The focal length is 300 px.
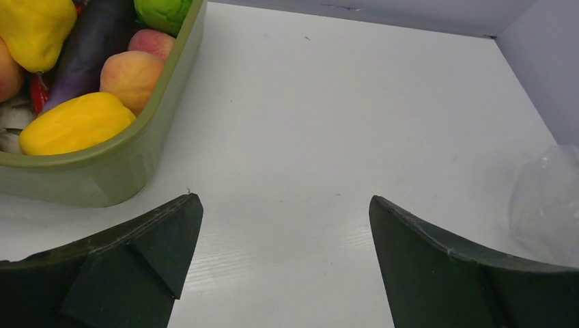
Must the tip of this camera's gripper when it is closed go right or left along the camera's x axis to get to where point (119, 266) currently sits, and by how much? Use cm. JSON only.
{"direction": "left", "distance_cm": 4.4}

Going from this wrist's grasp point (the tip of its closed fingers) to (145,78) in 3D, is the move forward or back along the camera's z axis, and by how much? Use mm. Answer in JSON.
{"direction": "forward", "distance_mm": 142}

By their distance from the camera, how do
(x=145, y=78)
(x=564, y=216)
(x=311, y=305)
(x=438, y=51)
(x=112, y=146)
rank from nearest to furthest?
(x=112, y=146) < (x=145, y=78) < (x=311, y=305) < (x=564, y=216) < (x=438, y=51)

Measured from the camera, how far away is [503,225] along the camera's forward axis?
52.1 centimetres

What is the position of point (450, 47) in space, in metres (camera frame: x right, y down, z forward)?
(0.386, -0.295, 0.720)

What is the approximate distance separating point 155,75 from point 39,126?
10.7cm

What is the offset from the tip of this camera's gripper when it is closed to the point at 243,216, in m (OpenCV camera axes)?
(-0.061, 0.049, 0.242)

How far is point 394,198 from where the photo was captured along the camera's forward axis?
47.5 cm

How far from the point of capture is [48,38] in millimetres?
288

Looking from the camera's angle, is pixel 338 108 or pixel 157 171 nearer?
pixel 157 171

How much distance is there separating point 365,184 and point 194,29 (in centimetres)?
32.2

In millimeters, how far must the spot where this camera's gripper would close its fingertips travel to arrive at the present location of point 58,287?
99

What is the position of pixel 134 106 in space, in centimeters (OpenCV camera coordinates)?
(-15.8, -6.0, 29.2)

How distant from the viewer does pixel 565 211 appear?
58.6 cm

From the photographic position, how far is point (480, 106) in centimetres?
65.2

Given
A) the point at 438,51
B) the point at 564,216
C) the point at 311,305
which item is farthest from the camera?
the point at 438,51

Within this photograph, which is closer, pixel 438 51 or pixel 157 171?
pixel 157 171

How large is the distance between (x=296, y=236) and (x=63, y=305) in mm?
349

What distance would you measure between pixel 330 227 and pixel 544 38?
75.3 cm

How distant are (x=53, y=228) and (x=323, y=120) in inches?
15.42

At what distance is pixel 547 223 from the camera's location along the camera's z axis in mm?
555

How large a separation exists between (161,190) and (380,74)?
0.46 meters

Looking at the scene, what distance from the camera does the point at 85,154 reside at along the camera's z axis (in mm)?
208

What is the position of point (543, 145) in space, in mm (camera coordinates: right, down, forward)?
(561, -49, 658)

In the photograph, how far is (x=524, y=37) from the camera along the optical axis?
2.496 ft

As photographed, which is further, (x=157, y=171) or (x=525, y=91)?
(x=525, y=91)

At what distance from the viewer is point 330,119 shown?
508 millimetres
